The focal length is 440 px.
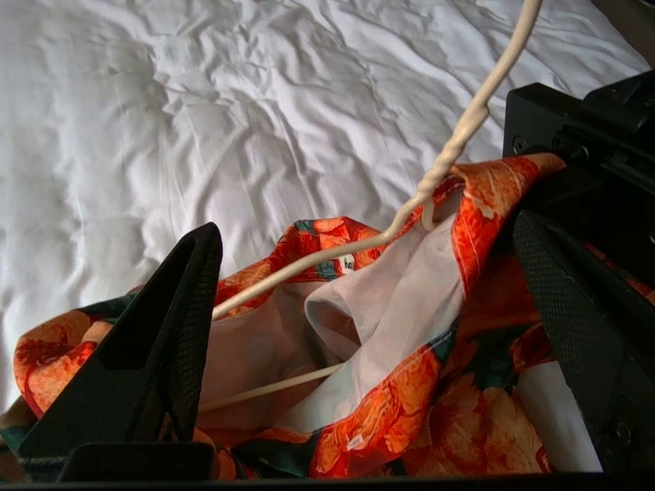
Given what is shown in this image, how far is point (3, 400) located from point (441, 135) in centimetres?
51.1

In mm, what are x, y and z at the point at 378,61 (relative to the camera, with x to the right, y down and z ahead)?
(67, -244, 590)

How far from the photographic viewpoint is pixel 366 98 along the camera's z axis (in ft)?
1.820

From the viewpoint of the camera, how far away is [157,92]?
53.2 cm

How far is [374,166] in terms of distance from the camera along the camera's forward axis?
1.673 feet

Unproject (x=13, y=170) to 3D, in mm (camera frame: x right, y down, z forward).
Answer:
(-327, -78, 459)

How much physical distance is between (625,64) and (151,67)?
25.75 inches

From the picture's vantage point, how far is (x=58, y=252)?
0.428m

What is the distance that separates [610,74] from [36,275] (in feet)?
2.471

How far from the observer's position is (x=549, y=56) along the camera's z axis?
24.64 inches

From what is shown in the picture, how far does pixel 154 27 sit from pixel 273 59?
0.534ft

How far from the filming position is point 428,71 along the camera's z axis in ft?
1.931

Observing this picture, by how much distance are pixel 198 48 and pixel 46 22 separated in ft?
0.630

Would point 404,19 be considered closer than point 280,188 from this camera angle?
No

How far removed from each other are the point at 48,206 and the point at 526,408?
503 millimetres

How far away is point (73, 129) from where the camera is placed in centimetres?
49.1

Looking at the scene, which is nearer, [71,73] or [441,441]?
[441,441]

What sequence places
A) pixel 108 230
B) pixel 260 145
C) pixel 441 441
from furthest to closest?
pixel 260 145 → pixel 108 230 → pixel 441 441

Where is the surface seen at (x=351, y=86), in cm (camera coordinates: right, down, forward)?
(2.9, -20.1, 56.2)

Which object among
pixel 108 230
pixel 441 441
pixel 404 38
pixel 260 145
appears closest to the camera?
pixel 441 441

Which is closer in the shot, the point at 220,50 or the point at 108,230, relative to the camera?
the point at 108,230

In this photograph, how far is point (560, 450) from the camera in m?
0.386

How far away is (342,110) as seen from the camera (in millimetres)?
540
